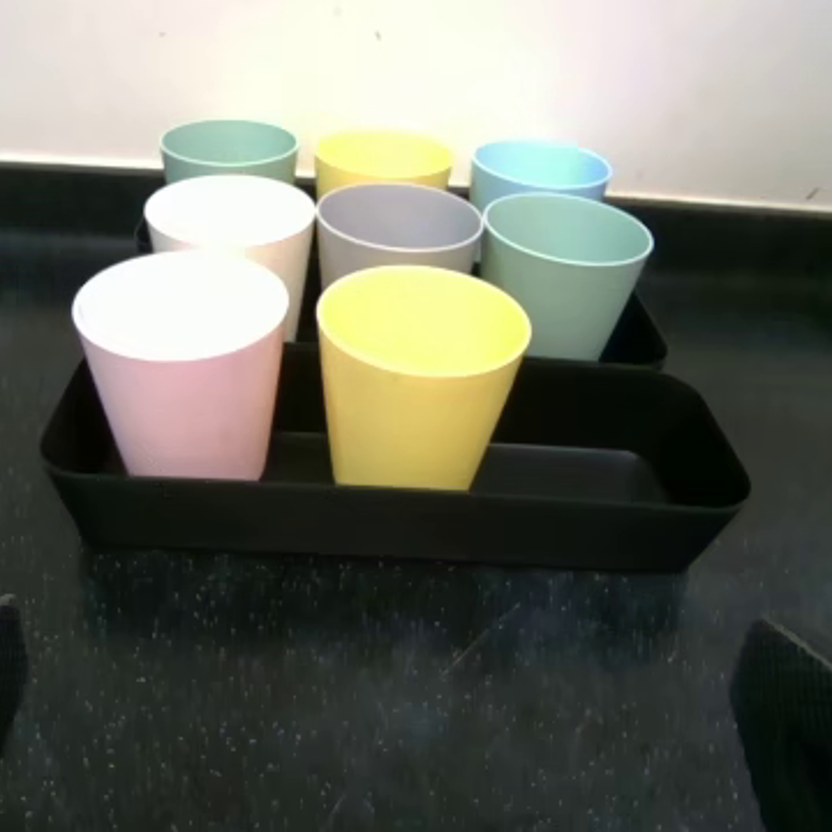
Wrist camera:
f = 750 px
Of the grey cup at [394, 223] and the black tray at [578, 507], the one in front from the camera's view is the black tray.
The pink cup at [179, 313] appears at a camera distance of 28.8 centimetres.
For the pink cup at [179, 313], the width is 6.4 centimetres.
